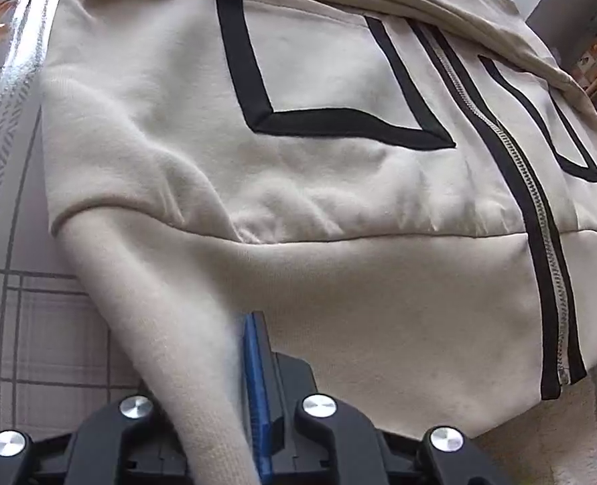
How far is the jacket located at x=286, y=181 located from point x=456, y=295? Around 3.3 inches.
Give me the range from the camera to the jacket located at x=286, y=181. Around 6.0 inches.
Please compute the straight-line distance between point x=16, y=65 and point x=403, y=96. Around 7.9 inches.
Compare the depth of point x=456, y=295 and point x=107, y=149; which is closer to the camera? Point x=107, y=149.
